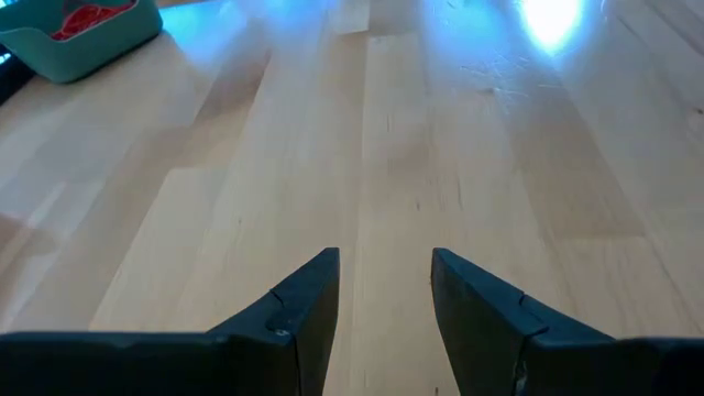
**Question:** to point at the teal basket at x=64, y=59 how must the gripper move in left right and up down
(in cm) Number only. Use signs: + is right and down.
**Answer:** [-29.3, -6.8]

**Question:** How far forward of the tool tip is the teal basket, along the tool axis? (in cm) Number only.
**Answer:** 27.1

